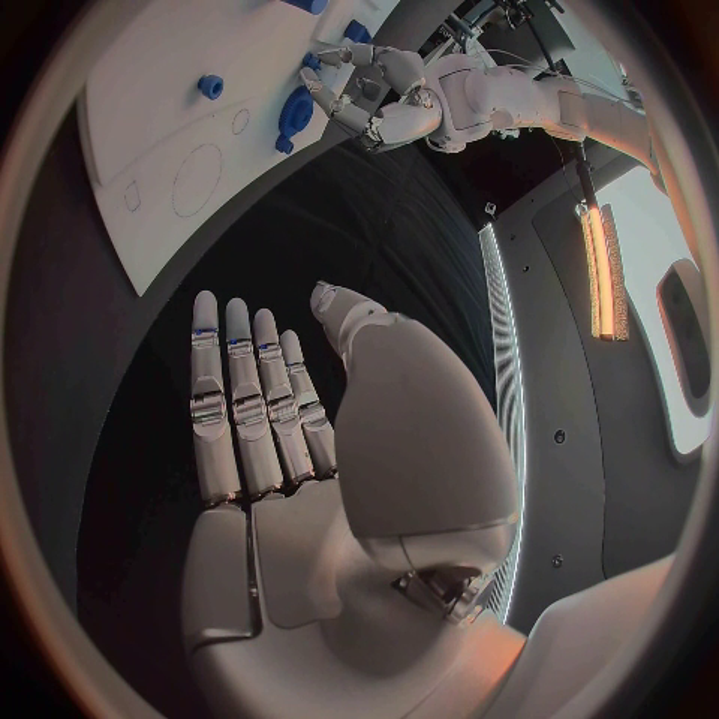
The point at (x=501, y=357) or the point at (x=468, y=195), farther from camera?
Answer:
point at (x=468, y=195)
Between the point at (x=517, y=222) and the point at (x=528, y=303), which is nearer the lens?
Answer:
point at (x=528, y=303)
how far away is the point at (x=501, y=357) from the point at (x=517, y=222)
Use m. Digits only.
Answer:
1.60
